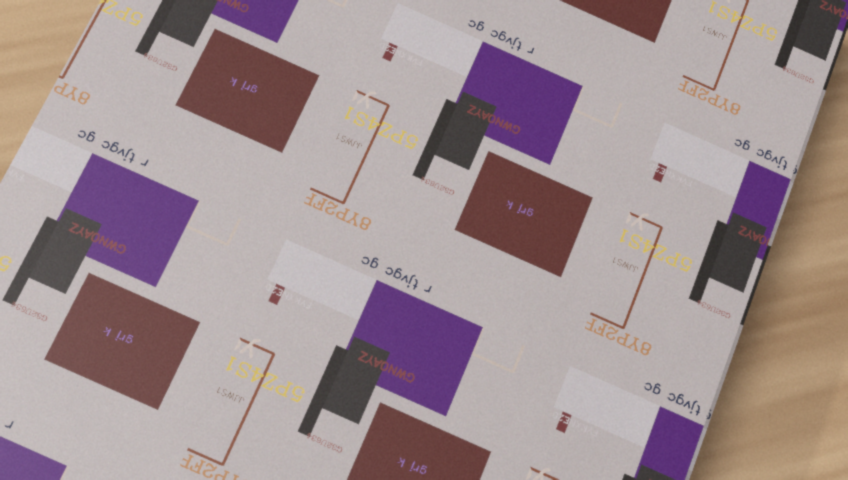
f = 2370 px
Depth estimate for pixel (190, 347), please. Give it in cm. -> 48.9 cm
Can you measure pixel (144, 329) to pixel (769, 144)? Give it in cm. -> 15.1 cm
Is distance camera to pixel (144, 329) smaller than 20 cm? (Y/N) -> N
